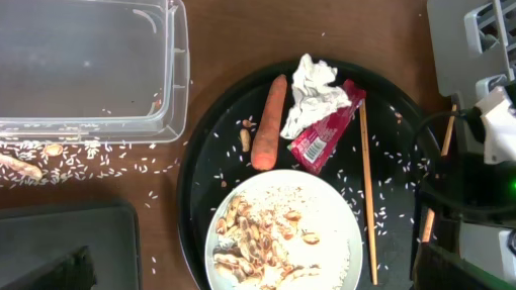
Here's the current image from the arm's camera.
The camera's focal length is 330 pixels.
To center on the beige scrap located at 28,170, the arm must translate left.
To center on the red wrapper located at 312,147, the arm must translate right.
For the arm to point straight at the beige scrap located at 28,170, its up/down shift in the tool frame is 107 millimetres down.
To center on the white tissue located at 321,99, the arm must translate right.
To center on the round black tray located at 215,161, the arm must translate left.
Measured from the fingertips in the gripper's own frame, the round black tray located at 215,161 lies 51 millimetres left, 118 millimetres down and 275 millimetres forward.
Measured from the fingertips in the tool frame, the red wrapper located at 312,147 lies 69 millimetres right, 112 millimetres down and 301 millimetres forward.
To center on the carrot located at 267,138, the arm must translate right.
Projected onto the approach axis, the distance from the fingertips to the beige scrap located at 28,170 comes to 234 millimetres.
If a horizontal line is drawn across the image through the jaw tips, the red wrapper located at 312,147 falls above it.
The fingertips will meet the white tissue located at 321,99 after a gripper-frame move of 79 millimetres right, 55 millimetres down and 321 millimetres forward.
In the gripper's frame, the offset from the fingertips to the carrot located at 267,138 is 12 millimetres right, 90 millimetres down and 278 millimetres forward.
